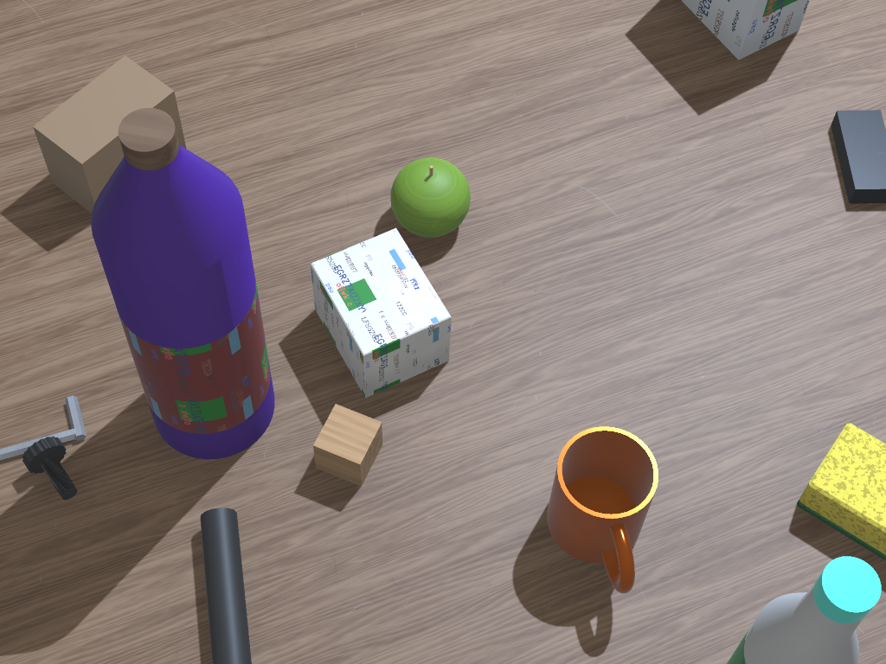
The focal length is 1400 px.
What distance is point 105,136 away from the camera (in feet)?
3.426

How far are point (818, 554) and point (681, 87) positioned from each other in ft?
1.385

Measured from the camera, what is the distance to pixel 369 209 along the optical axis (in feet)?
3.615

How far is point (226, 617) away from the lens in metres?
0.901

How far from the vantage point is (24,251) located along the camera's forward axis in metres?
1.073

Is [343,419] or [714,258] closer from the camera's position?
[343,419]

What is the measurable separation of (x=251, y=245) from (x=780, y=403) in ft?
1.369

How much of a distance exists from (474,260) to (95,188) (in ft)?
0.965

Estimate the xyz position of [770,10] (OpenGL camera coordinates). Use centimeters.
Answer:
(27.1, 26.6, -115.6)

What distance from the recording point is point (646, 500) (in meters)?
0.896

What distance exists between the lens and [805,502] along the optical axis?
96.9 centimetres

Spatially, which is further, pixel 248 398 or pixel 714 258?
pixel 714 258

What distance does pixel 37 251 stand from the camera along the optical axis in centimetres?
107.3

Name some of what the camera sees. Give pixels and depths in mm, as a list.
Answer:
- mug (604, 487): 979 mm
- box (381, 312): 979 mm

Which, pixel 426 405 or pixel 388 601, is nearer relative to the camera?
pixel 388 601

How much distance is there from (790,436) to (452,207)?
0.984 feet

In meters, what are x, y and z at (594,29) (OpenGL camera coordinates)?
(0.131, 0.261, -1.206)

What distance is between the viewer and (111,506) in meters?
0.966
